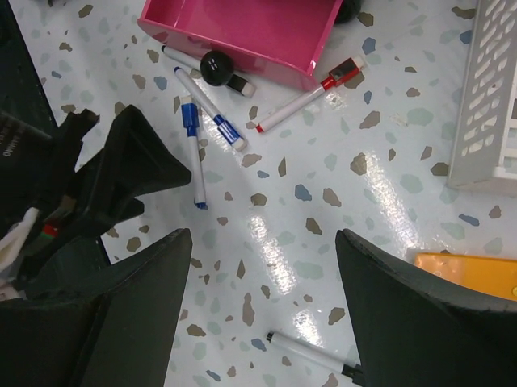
**Which direction, left or right, would you tug the red-capped marker at (350, 68) to get it nearer the middle of the image?
Options: right | left**
left

**If a detector's box slid from the blue-capped marker at (224, 128) onto the red-capped marker at (350, 68) by mistake, did it slide right or left?
Options: left | right**
right

